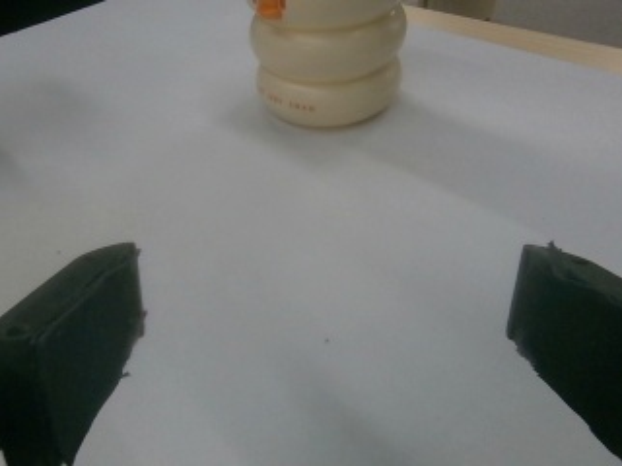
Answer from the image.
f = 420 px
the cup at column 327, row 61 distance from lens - 254 mm
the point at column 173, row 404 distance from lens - 161 mm
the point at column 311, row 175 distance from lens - 259 mm
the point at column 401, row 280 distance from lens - 200 mm
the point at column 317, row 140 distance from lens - 286 mm
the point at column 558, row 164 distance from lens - 258 mm
